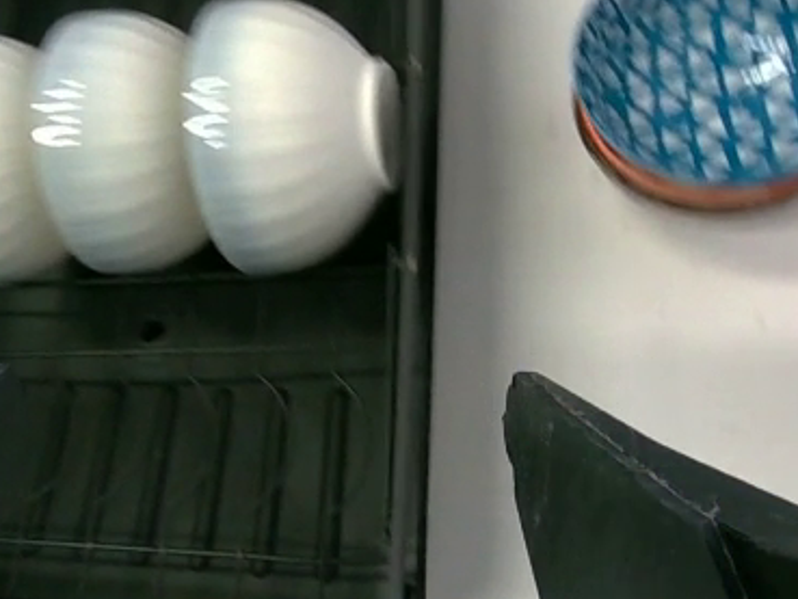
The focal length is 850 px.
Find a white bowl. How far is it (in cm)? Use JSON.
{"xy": [293, 111], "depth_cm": 32.4}
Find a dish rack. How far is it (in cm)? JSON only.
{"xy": [230, 420], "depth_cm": 41.6}
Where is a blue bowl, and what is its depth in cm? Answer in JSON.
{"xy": [734, 57], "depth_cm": 38.5}
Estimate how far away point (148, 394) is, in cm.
43.3
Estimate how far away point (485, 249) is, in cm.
43.6
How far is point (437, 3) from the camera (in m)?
0.432
